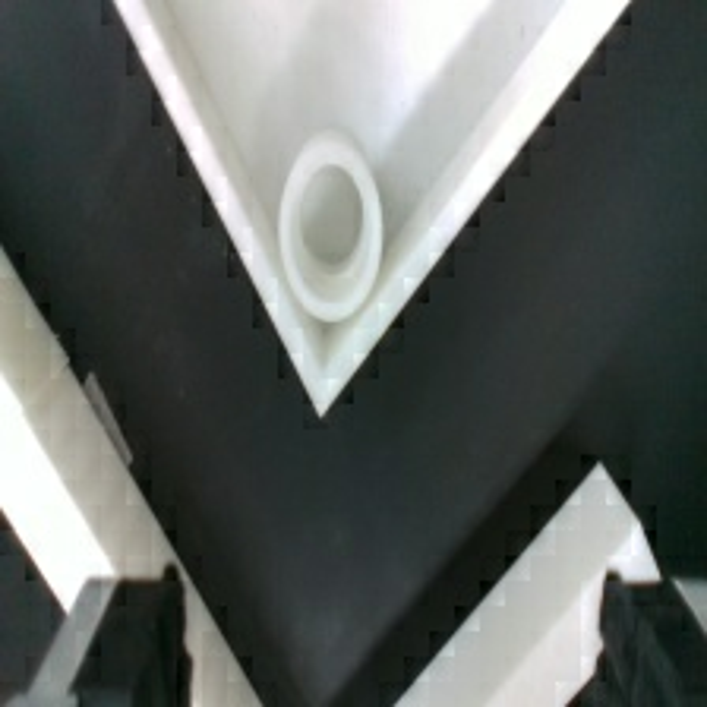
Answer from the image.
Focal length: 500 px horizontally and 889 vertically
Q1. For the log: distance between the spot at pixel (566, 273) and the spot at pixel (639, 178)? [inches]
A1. Roughly 1.3 inches

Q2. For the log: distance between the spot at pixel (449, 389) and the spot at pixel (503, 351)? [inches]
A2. Roughly 0.9 inches

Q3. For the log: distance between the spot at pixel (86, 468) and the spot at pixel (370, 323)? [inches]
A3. Roughly 4.1 inches

